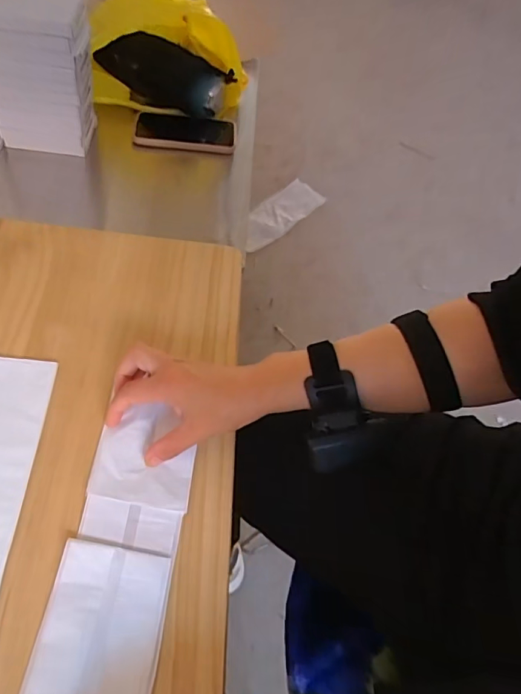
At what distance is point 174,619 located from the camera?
33.3cm

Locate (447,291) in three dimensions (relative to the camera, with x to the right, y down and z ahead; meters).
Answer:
(0.504, -0.168, 1.336)

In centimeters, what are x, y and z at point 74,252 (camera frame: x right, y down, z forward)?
(-21.2, -10.8, 46.3)

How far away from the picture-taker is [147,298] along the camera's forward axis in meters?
0.454

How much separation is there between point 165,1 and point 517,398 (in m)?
0.677

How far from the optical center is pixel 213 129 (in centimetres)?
73.2

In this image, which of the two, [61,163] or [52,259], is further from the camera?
[61,163]

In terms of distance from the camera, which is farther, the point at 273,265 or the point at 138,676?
the point at 273,265

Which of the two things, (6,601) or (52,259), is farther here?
(52,259)

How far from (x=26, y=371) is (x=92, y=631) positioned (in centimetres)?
21.7

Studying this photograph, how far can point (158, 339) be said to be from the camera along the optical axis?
0.441 meters

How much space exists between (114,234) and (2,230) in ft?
0.426

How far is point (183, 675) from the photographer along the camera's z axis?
320 mm

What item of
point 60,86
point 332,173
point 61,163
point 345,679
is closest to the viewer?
point 345,679

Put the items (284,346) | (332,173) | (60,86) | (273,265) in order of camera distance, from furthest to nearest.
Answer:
(332,173) > (273,265) > (284,346) > (60,86)

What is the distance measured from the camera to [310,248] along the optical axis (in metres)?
1.328

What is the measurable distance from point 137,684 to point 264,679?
56.4 centimetres

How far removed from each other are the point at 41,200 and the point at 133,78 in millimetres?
270

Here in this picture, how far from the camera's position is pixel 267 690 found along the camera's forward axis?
0.774 metres

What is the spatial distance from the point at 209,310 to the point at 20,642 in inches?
12.57

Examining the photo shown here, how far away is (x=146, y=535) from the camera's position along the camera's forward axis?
353 mm

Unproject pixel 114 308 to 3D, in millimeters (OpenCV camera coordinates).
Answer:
(-154, -42, 441)

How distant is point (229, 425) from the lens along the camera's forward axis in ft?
1.178
